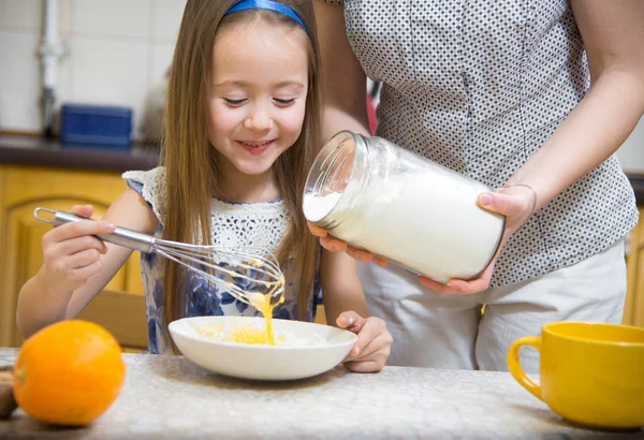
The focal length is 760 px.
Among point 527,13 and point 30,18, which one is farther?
point 30,18

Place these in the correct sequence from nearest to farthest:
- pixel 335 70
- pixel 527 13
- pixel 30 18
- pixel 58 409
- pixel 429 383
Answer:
pixel 58 409
pixel 429 383
pixel 527 13
pixel 335 70
pixel 30 18

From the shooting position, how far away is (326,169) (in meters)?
0.83

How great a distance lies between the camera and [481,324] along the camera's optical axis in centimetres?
108

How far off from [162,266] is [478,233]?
20.2 inches

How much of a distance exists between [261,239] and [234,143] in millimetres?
180

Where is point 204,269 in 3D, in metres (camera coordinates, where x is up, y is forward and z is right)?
(-0.07, 1.10, -0.17)

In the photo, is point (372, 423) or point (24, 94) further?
point (24, 94)

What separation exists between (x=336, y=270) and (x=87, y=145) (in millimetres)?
1251

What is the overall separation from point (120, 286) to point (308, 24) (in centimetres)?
103

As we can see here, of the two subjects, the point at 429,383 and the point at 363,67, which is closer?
the point at 429,383

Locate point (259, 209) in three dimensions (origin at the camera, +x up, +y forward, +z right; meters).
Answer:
(0.02, 1.12, -0.09)

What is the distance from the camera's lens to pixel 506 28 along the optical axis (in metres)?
0.95

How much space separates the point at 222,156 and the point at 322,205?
38cm

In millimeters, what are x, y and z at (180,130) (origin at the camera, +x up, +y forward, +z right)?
(121, 1025, -191)

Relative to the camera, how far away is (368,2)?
984 mm

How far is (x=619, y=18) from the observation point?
0.89 m

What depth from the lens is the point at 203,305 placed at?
1085 mm

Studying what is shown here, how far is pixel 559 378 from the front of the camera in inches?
24.2

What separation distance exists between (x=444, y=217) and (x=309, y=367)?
0.19 m

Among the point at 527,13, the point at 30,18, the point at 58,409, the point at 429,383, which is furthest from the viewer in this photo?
the point at 30,18

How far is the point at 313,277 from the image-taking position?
1104 mm

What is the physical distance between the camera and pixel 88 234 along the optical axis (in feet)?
2.42
